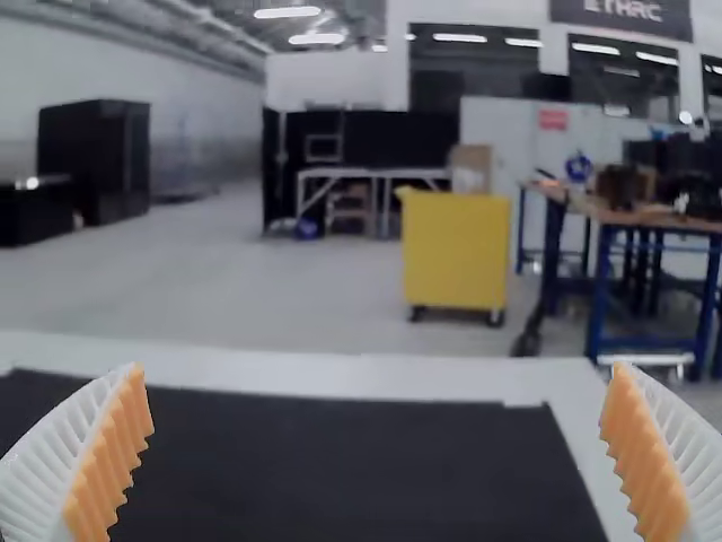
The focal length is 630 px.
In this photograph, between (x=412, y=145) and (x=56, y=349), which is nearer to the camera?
(x=56, y=349)

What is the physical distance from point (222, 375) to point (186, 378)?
2.74 inches

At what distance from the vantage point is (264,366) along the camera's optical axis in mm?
1179

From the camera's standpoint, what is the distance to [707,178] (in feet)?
10.449

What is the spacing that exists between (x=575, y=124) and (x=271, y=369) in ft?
20.308

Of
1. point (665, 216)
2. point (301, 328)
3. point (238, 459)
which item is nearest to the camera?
point (238, 459)

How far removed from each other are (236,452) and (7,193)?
6537 mm

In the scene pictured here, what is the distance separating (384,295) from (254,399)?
428.5cm

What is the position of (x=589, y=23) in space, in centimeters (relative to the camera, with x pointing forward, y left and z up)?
(642.4, -264.7, 314.8)

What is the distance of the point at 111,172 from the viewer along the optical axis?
694.8cm

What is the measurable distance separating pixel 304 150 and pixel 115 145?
94.88 inches

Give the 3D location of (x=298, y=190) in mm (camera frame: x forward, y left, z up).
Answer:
(7655, 884, 1172)

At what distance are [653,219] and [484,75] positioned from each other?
4435 millimetres

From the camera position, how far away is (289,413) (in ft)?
3.130

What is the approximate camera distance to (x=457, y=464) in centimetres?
79.4

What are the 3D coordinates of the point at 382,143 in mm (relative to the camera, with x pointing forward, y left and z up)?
(7239, -160, 1665)

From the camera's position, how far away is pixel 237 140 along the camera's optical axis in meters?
8.733

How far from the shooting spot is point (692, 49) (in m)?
6.007

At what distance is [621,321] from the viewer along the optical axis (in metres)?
4.118

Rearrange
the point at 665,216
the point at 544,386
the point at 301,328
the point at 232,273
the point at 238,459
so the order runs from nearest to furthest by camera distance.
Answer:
the point at 238,459 → the point at 544,386 → the point at 665,216 → the point at 301,328 → the point at 232,273

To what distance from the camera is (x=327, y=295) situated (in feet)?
17.066

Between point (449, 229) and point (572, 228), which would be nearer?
point (449, 229)

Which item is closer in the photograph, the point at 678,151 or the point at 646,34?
the point at 678,151
